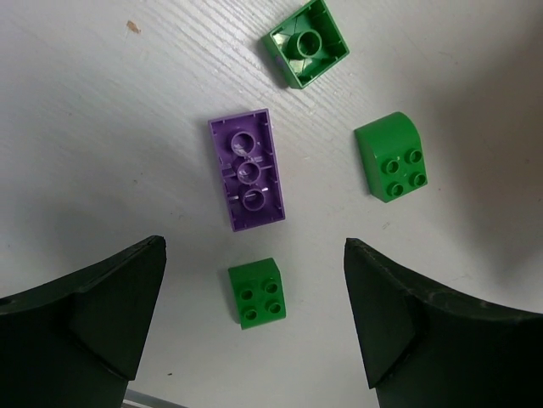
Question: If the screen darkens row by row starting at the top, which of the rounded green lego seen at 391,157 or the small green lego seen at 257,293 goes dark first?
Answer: the rounded green lego

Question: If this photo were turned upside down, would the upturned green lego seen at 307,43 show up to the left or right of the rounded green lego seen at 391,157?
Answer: right

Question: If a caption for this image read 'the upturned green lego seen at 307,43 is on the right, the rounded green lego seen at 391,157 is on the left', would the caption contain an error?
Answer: yes

